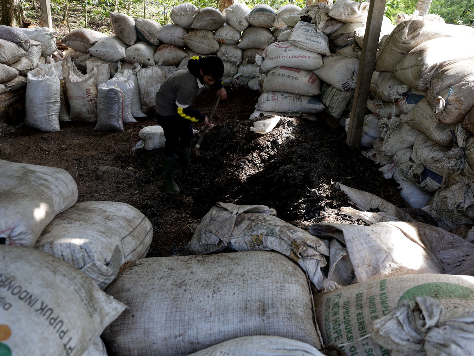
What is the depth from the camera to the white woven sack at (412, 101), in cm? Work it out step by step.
Edge pixels: (403, 112), (424, 91)
Actual size parallel to the image plane: about 27.7 cm
Apparent size = sqrt((424 - 403)^2 + (112 - 91)^2) = 30 px
Focal length: about 360 px
Distance from the camera = focal length * actual size / apparent size = 360 * 27.7 / 30 = 332.4 cm
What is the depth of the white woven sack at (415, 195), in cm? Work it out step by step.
Edge pixels: (397, 181), (428, 200)
Actual size parallel to the image plane: about 32.3 cm
Apparent size = sqrt((428 - 397)^2 + (200 - 181)^2) = 36 px
Distance from the camera = focal length * actual size / apparent size = 360 * 32.3 / 36 = 323.0 cm
